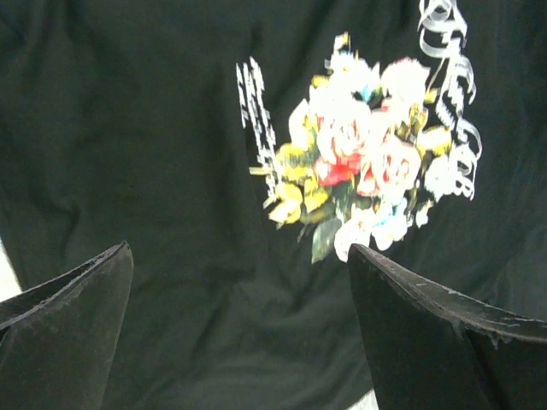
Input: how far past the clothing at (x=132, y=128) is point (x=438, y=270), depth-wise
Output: Something like 17.1cm.
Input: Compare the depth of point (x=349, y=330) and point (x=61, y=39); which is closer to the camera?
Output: Going with point (x=61, y=39).
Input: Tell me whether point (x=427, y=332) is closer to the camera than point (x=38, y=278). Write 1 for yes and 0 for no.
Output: 1
